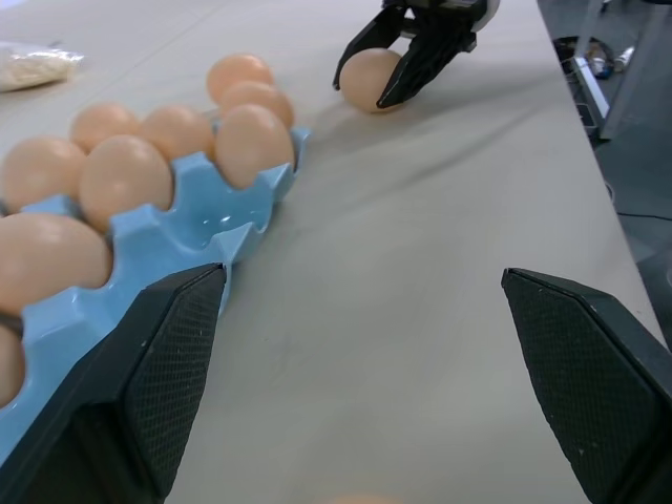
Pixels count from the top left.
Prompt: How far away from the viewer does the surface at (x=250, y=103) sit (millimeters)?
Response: That's 231 millimeters.

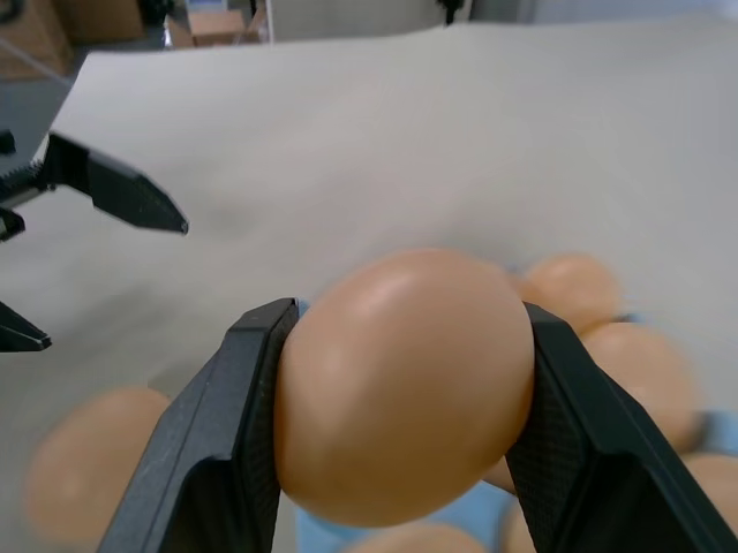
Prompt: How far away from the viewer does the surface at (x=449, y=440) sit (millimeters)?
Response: That's 66 millimeters.

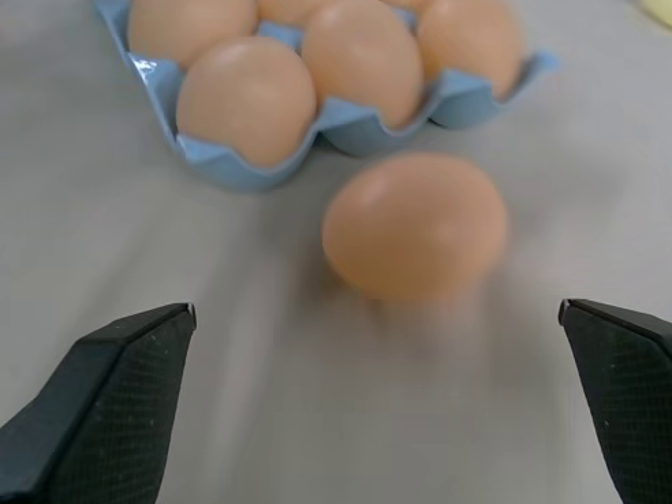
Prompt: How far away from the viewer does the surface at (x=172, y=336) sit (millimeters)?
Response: That's 93 millimeters.

